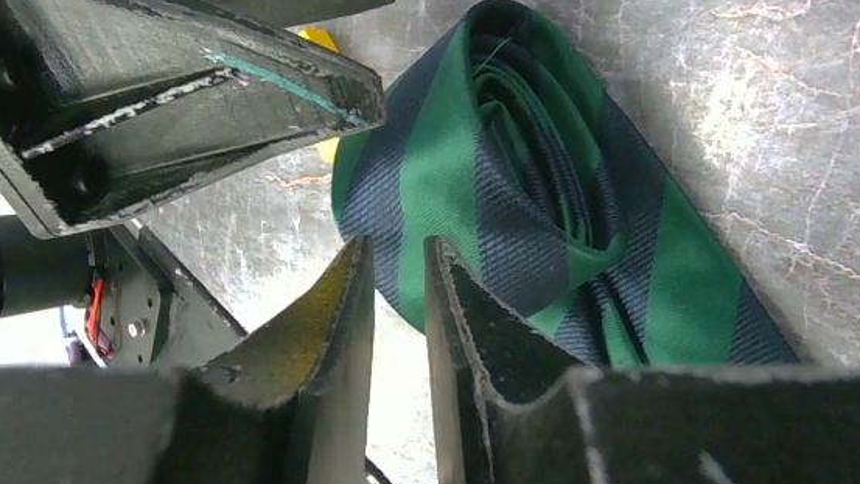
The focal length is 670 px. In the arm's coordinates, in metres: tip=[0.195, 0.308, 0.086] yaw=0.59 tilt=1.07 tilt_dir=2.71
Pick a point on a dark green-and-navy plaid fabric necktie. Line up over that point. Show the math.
Dark green-and-navy plaid fabric necktie: at (507, 162)
Going straight down, the gripper lands at: (575, 219)
Offset right in the picture ≈ 0.016 m (as if seen from straight overhead; perspective puts the point's pixel left of the landing spot)
Offset up in the picture ≈ 0.018 m
Picture right, in the arm's axes = (cos(yaw), sin(yaw)) = (cos(0.59), sin(0.59)) = (0.831, 0.556)
Picture up, in the arm's axes = (-sin(yaw), cos(yaw)) = (-0.556, 0.831)
Move = offset right * picture right + offset up * picture up = 0.016 * (0.831, 0.556) + 0.018 * (-0.556, 0.831) = (0.003, 0.024) m
New position = tip + move = (0.195, 0.308) + (0.003, 0.024) = (0.198, 0.332) m
Distance to move = sqrt(0.003^2 + 0.024^2) = 0.024 m
Already lined up (within 0.02 m)? 0.024 >= 0.02, so no
